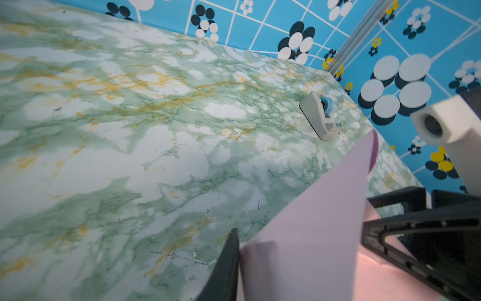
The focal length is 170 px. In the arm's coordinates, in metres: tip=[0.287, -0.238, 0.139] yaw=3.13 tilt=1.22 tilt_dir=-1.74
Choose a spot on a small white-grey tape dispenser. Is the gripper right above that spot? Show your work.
Small white-grey tape dispenser: at (316, 104)
Where the gripper would land: (202, 267)
Offset right in the picture ≈ 0.212 m
Offset up in the picture ≈ 0.308 m
Picture right, in the arm's axes = (cos(yaw), sin(yaw)) = (cos(3.13), sin(3.13)) = (-1.000, 0.012)
Picture up, in the arm's axes = (-sin(yaw), cos(yaw)) = (-0.012, -1.000)
Move = offset right × picture right + offset up × picture up = 0.212 × (-1.000, 0.012) + 0.308 × (-0.012, -1.000) = (-0.216, -0.305) m
Target = tip + move = (0.287, -0.238) + (-0.216, -0.305) = (0.071, -0.543) m
Length of the move = √((-0.216)² + (-0.305)²) = 0.374 m
Lined up (within 0.02 m)? 0.374 ≥ 0.02, so no
